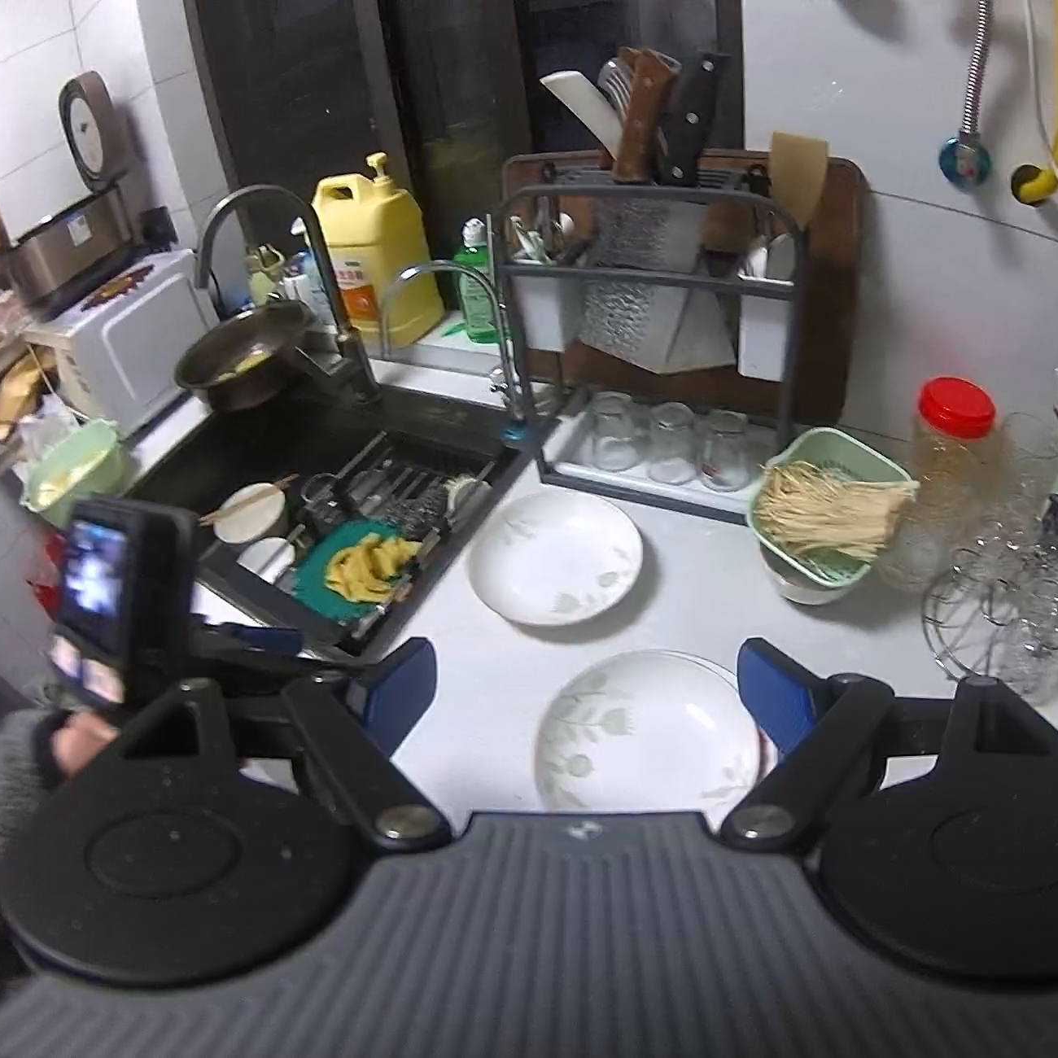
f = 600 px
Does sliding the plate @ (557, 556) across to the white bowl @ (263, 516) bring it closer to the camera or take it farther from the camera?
Farther

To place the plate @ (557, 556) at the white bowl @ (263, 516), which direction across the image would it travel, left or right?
Left

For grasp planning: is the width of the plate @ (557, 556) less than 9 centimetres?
Nope

